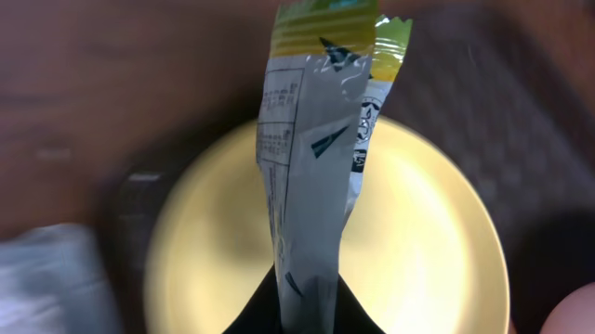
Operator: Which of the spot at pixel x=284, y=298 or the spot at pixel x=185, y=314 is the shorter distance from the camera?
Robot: Comparing the spot at pixel x=284, y=298 and the spot at pixel x=185, y=314, the smaller distance from the camera belongs to the spot at pixel x=284, y=298.
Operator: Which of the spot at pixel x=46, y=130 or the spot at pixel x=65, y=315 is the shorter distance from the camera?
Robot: Comparing the spot at pixel x=46, y=130 and the spot at pixel x=65, y=315, the smaller distance from the camera belongs to the spot at pixel x=65, y=315.
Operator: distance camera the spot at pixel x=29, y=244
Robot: The camera's distance to the spot at pixel x=29, y=244 comes out to 19.3 cm.
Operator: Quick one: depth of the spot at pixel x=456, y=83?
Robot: The camera sees the spot at pixel x=456, y=83 at a depth of 19.7 cm.
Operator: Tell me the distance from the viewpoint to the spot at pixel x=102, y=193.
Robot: The distance between the lens and the spot at pixel x=102, y=193 is 19.9 cm.
